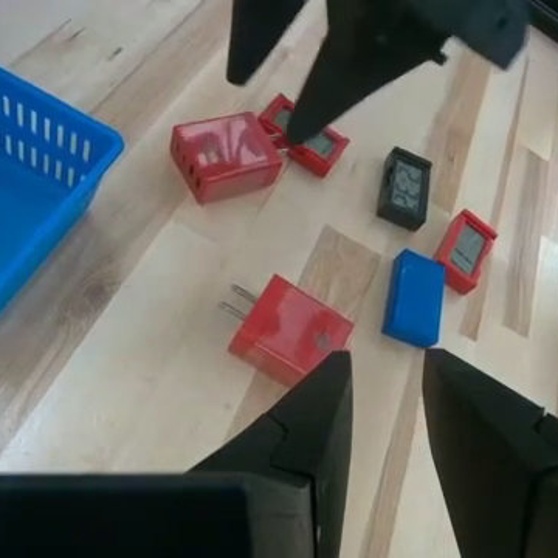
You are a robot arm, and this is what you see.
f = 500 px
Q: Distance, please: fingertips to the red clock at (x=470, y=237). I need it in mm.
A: approximately 301 mm
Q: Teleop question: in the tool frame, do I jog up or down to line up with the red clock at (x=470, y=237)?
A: down
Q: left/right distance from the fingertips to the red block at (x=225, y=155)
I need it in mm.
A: 86 mm left
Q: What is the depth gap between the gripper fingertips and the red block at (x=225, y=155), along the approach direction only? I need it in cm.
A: approximately 21.9 cm
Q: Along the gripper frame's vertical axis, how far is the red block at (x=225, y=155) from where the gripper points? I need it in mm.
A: 24 mm up
